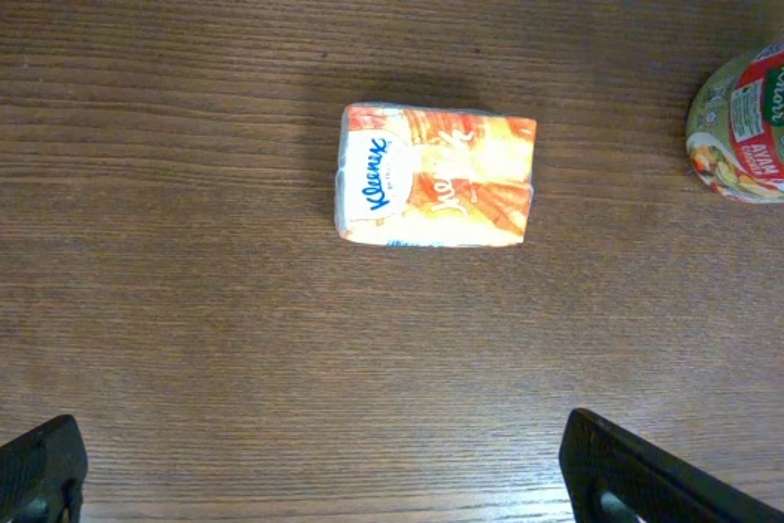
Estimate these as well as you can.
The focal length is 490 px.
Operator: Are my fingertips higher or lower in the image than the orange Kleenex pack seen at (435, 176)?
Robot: lower
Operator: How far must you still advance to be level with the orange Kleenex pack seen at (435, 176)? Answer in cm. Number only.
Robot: 11.4
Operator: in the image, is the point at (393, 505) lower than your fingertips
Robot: yes
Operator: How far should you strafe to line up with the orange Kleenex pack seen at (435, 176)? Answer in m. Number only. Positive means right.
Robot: 0.043
